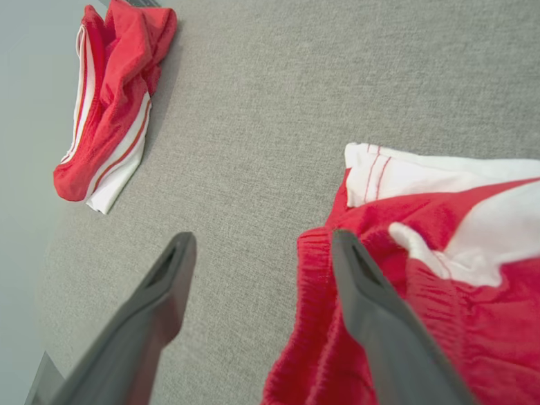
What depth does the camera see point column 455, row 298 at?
Approximately 11.4 cm.
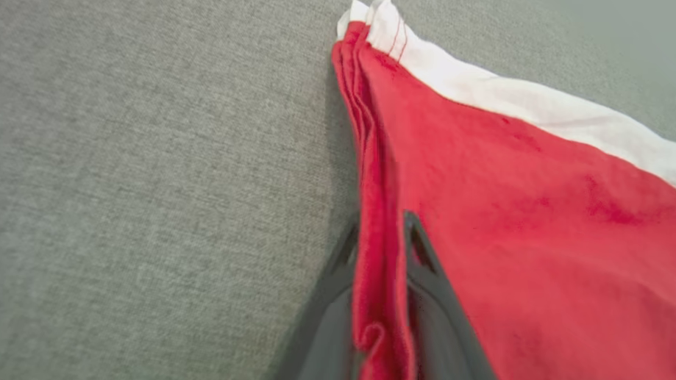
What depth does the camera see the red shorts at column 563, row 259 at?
Approximately 12.7 cm.
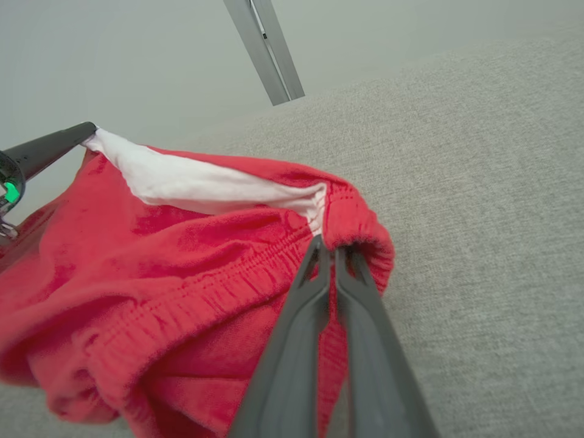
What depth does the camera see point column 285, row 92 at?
Approximately 63.3 cm.
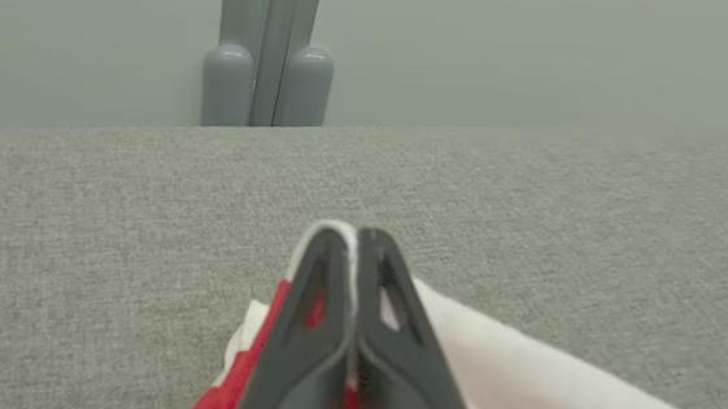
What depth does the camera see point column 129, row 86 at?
Approximately 48.7 cm.
